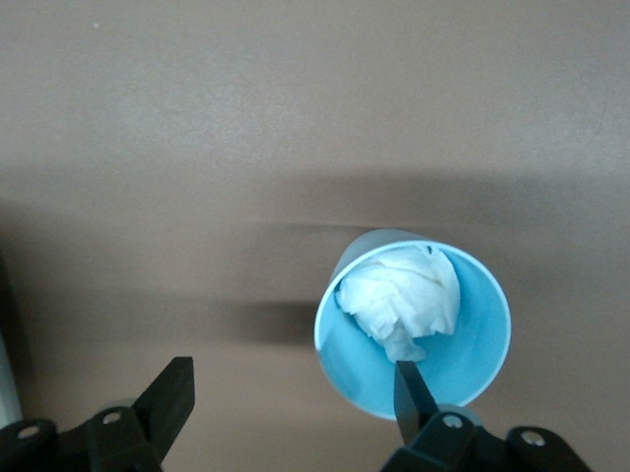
Find the gripper displacement, left-right and up-down in the camera view, that aligns it with the blue cup.
0.076 m to the right and 0.006 m up
Please report the distance between the lens and the blue cup.
~0.171 m
